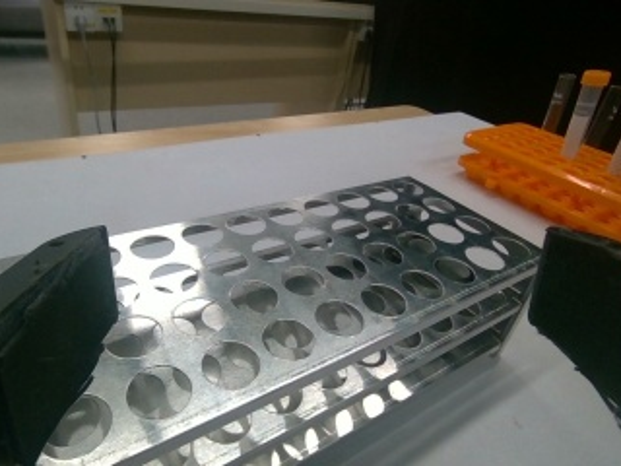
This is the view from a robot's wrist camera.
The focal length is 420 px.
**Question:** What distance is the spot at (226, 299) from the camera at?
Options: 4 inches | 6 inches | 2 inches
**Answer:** 6 inches

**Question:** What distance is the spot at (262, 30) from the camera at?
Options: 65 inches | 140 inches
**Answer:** 65 inches

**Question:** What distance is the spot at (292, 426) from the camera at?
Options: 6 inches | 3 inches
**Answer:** 6 inches

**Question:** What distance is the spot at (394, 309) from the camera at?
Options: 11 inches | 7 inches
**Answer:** 7 inches

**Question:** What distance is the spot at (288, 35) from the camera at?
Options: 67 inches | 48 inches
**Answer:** 67 inches

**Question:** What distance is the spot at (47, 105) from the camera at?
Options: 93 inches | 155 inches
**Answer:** 93 inches

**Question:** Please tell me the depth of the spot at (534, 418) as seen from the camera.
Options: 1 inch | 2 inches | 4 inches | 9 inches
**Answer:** 9 inches

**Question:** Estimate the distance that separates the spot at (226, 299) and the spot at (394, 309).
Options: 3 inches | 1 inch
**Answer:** 3 inches

